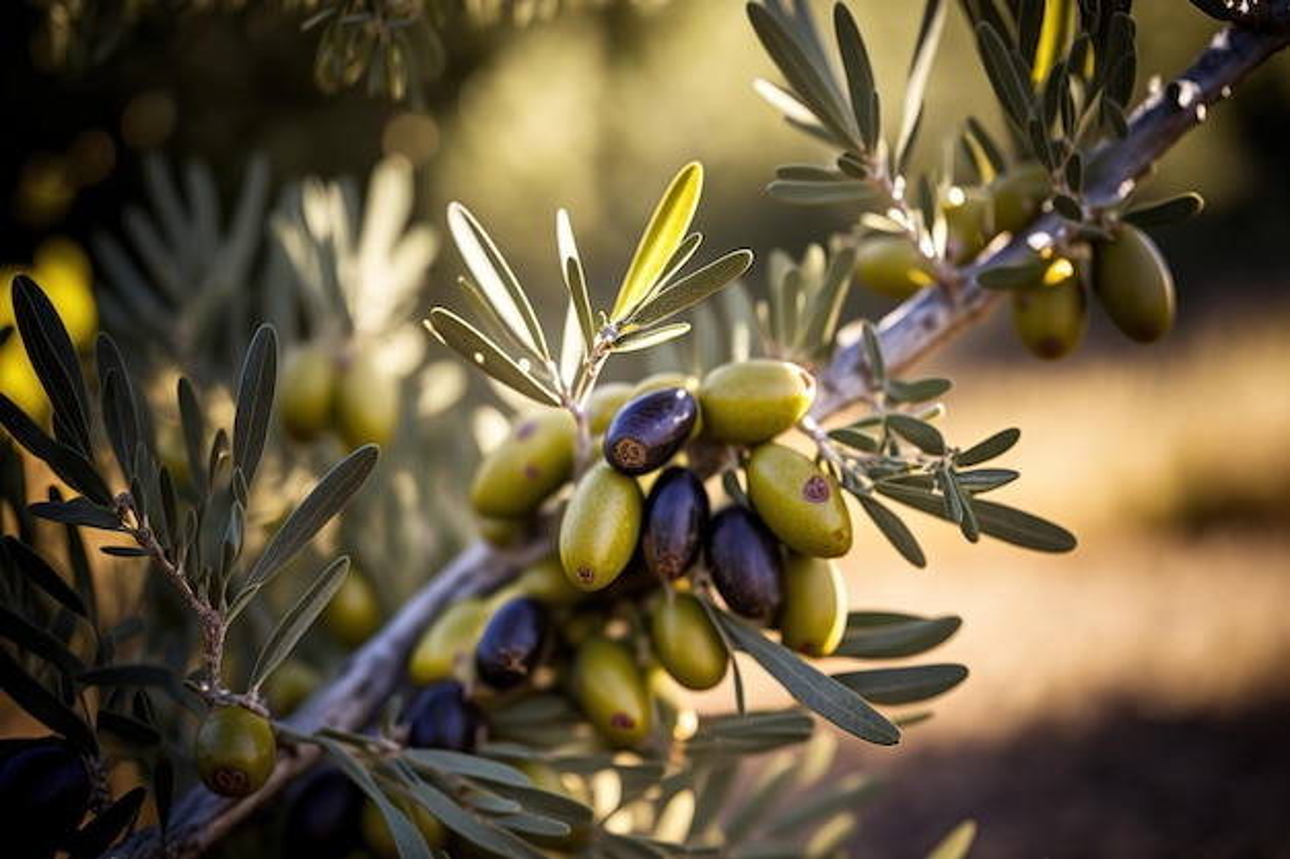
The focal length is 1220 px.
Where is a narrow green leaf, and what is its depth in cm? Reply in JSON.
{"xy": [812, 684], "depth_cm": 22.3}
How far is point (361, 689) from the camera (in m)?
0.276
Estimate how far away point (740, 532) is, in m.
0.234
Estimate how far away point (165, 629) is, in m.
0.323
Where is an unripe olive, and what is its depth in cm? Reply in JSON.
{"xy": [600, 526], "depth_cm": 22.3}
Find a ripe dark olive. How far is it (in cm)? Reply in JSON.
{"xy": [674, 522], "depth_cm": 22.8}
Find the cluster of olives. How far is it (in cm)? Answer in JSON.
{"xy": [646, 548], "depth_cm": 23.3}
